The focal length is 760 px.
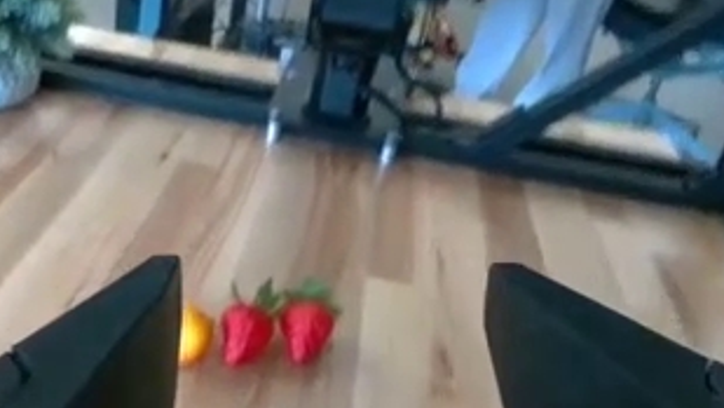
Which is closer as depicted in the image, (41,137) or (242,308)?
(242,308)

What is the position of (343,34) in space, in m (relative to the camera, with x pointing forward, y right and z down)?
(0.665, -0.018, -0.149)

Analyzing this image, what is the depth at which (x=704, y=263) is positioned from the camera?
0.644 metres

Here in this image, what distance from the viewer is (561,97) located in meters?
0.681

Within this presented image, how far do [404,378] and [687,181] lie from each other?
0.401 m

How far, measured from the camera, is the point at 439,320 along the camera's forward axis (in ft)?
1.677

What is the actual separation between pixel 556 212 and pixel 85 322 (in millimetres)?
630

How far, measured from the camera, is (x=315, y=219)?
591 millimetres

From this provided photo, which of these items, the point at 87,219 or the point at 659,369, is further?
the point at 87,219

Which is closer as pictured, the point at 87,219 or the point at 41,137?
the point at 87,219

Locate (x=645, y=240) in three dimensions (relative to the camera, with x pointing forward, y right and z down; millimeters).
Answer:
(662, 231, 29)

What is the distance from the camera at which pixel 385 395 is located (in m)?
0.439

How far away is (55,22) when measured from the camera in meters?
0.603

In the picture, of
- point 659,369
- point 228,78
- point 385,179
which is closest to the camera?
point 659,369

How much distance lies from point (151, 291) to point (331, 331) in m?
0.369

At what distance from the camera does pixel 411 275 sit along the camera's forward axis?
549mm

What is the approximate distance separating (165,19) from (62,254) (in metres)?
1.410

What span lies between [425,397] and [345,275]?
117 mm

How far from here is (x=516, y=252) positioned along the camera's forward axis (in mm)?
607

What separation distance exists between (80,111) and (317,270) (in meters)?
0.302

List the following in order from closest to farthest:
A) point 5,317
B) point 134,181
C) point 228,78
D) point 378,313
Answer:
point 5,317 → point 378,313 → point 134,181 → point 228,78

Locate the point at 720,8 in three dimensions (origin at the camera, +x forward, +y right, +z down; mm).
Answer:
(630, 280, -155)

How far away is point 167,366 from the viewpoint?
0.095 meters
